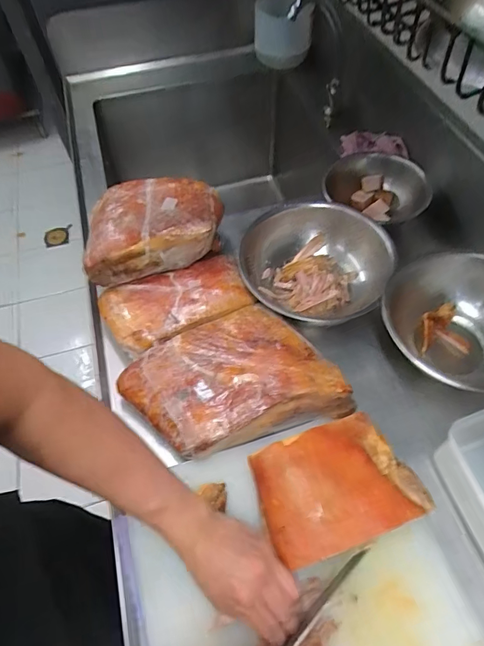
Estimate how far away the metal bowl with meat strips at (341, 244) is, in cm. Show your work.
Edge pixels: (238, 262), (397, 262)
Physical span ≈ 26.2 cm
Apparent span = 397 - 238 = 159 px
Focal length ≈ 420 px
Distance from the camera = focal length · physical span / apparent span = 420 · 26.2 / 159 = 69.2 cm
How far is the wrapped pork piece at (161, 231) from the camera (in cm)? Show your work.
Edge pixels: (85, 245), (222, 208)
Physical span ≈ 23.1 cm
Apparent span = √((222 - 85)² + (245 - 208)²) = 142 px
Distance from the camera = focal length · physical span / apparent span = 420 · 23.1 / 142 = 68.3 cm
